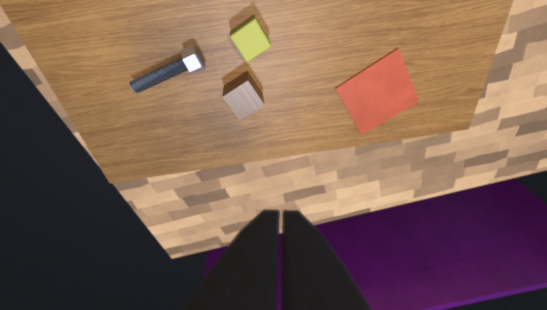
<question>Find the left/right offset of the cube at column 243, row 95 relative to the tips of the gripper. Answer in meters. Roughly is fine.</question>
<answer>0.05 left</answer>
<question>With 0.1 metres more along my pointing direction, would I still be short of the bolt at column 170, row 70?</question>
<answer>yes</answer>
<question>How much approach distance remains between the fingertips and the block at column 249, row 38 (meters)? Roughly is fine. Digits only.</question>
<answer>0.23</answer>
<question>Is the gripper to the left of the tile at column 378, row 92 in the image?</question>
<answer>yes</answer>
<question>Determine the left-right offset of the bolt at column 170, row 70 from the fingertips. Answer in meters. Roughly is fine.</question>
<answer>0.13 left</answer>
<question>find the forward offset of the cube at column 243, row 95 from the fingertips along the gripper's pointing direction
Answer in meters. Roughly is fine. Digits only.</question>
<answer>0.24</answer>
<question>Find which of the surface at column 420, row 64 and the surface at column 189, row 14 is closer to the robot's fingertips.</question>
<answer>surface at column 189, row 14</answer>
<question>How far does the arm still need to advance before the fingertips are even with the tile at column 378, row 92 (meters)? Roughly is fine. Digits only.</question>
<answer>0.30</answer>
